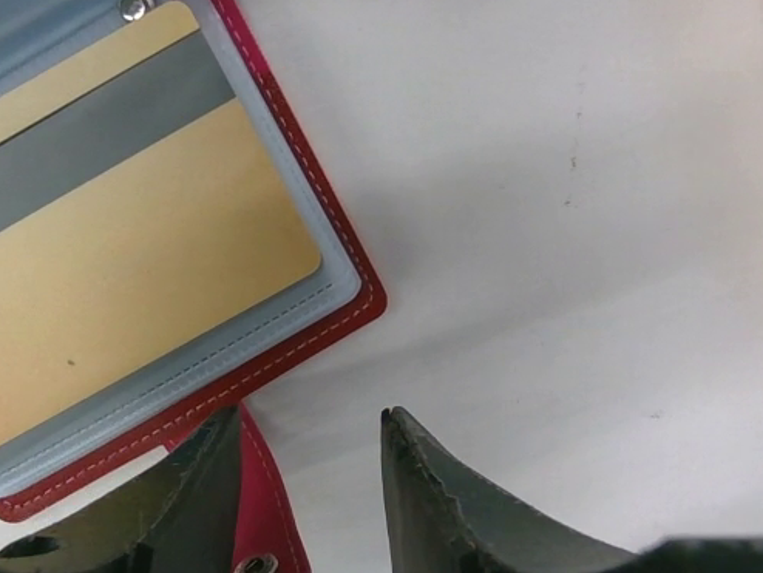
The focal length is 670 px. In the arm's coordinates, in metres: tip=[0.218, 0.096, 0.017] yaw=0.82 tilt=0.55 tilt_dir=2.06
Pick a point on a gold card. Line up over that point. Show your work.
Gold card: pixel (81, 226)
Where the gripper would land: (300, 396)
Gap right in the image ≈ -0.043 m
Gap up in the image ≈ 0.046 m
Image right, in the arm's axes = (cos(yaw), sin(yaw)) = (cos(0.82), sin(0.82)) = (0.682, 0.731)
Image up, in the arm's axes = (-sin(yaw), cos(yaw)) = (-0.731, 0.682)
Move = gap right × image right + gap up × image up = -0.043 × (0.682, 0.731) + 0.046 × (-0.731, 0.682) = (-0.063, 0.000) m
New position = tip + move = (0.218, 0.096) + (-0.063, 0.000) = (0.155, 0.096) m
Length of the move = √((-0.063)² + 0.000²) = 0.063 m
Already lined up (within 0.02 m)? 0.063 ≥ 0.02, so no
